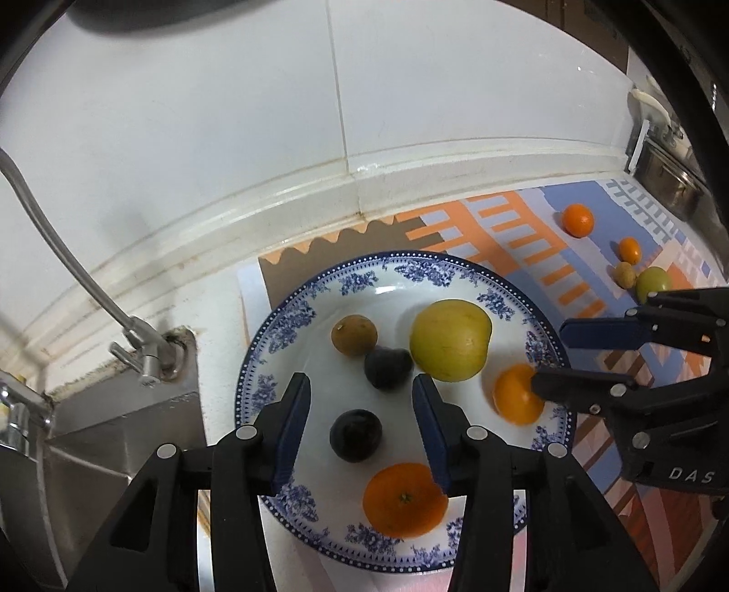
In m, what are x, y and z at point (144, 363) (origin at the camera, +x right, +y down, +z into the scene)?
(-0.165, 0.041, 0.164)

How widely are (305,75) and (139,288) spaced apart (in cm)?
25.2

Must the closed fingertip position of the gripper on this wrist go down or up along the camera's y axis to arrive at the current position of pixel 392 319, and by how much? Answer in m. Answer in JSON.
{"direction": "up", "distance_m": 0.027}

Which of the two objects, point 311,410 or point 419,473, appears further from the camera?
point 311,410

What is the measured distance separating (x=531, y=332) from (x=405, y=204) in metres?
0.178

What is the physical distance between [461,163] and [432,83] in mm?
99

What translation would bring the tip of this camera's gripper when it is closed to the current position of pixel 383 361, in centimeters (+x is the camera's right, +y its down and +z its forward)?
(1.3, -0.5, 2.6)

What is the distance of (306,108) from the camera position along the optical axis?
0.184 metres

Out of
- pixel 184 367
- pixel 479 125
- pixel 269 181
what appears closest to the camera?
pixel 184 367

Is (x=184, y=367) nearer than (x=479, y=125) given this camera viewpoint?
Yes

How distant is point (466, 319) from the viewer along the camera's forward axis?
14.1 cm

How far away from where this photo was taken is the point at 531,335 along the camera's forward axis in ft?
0.554

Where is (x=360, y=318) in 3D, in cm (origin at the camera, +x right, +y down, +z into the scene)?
(-0.1, 0.5, 17.4)

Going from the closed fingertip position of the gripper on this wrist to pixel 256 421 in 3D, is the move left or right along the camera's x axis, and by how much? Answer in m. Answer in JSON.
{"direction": "left", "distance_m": 0.035}

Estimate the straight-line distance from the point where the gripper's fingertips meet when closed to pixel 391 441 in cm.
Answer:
4.7

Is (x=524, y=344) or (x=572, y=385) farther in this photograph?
(x=524, y=344)

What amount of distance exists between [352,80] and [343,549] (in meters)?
0.322

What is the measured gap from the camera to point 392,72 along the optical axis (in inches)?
7.03

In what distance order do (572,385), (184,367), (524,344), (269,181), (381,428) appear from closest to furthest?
(572,385), (381,428), (524,344), (184,367), (269,181)

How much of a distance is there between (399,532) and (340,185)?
0.264 meters

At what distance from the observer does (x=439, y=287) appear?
8.01 inches

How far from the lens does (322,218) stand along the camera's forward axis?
0.853 ft

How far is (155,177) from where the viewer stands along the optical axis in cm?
16.9

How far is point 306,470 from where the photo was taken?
13.7cm

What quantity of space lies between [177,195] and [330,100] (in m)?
0.154

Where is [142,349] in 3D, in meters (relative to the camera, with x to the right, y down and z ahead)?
(-0.173, 0.032, 0.170)

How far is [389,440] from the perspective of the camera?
0.485 ft
